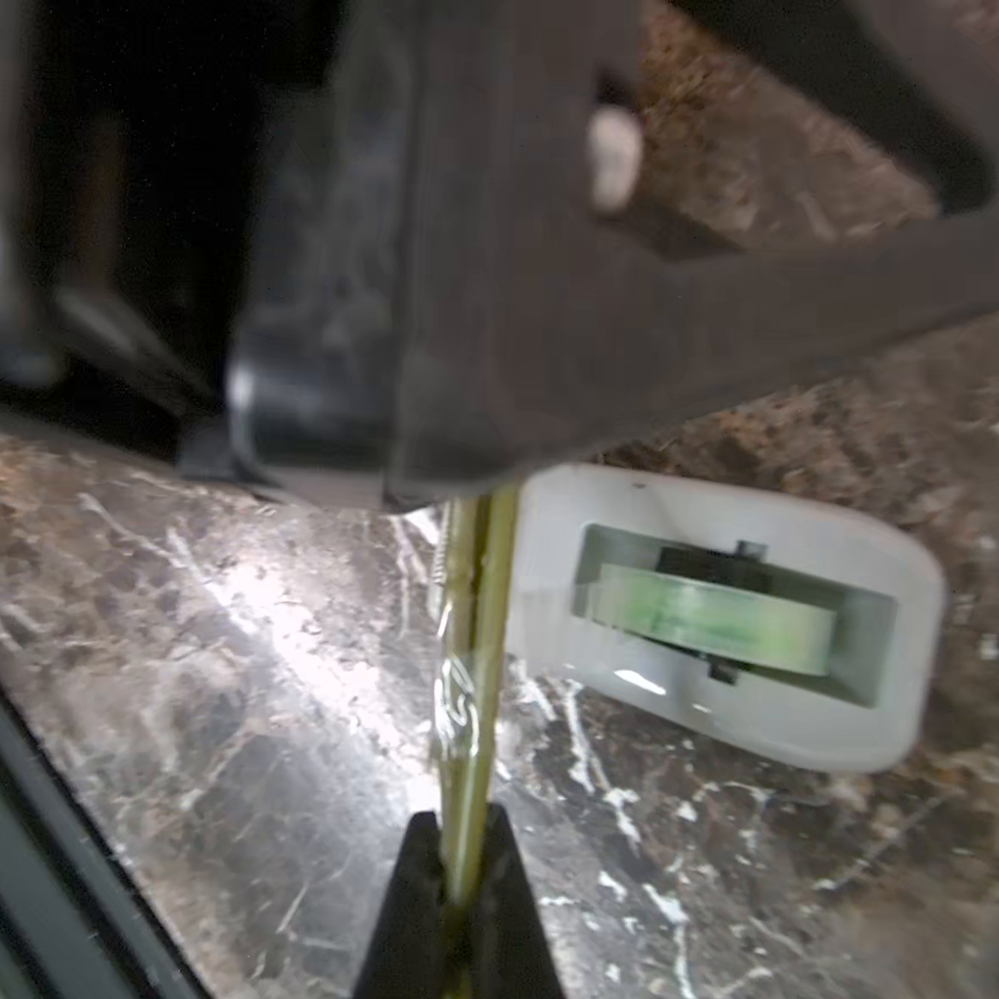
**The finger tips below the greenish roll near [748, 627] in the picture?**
yes

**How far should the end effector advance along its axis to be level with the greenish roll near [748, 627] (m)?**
around 0.037 meters

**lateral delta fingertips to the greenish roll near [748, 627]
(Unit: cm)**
right by 6.1 centimeters

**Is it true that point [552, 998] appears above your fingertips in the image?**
no

